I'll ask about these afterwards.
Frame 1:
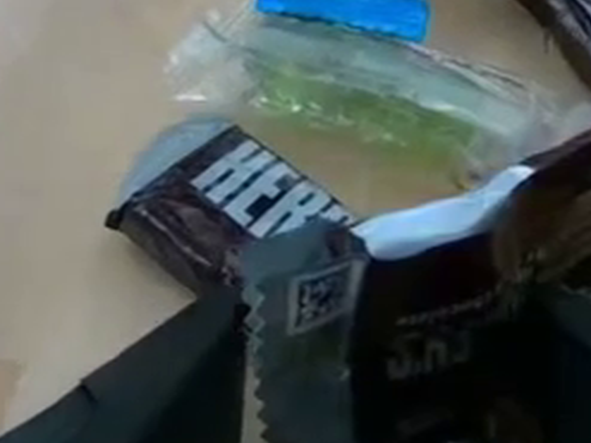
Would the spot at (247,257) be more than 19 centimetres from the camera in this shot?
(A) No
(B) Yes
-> A
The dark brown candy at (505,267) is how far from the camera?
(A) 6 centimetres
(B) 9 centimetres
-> B
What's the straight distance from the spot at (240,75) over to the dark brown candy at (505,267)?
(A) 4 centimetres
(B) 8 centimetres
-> B
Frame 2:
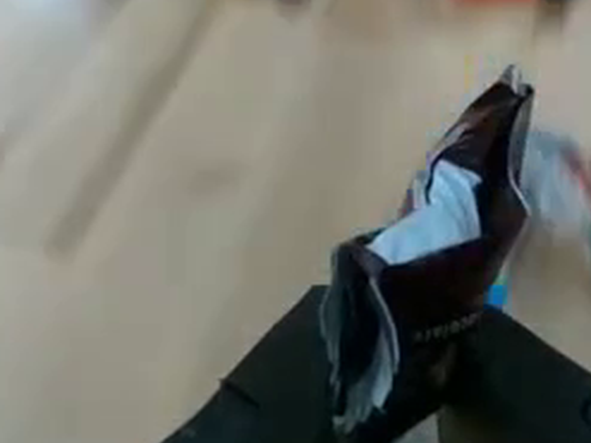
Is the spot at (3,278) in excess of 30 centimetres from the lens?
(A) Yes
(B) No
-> B
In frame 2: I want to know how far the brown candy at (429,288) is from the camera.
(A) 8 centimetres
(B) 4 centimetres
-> A
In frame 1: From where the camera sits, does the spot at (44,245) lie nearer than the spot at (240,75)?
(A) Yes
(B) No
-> A
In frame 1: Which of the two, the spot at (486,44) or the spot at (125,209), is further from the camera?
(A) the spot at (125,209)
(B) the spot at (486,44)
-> B
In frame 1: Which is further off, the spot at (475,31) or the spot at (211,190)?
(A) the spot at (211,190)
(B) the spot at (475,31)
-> B
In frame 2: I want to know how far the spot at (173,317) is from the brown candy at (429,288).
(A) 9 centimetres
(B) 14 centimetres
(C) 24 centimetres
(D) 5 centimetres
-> B
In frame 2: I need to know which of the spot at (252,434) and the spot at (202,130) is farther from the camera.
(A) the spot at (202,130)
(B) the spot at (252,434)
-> A
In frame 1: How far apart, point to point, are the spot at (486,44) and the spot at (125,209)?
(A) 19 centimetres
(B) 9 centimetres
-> B
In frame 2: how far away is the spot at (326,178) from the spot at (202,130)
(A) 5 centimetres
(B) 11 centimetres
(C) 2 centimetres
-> A
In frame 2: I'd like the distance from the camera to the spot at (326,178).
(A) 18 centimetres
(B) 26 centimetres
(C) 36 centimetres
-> B
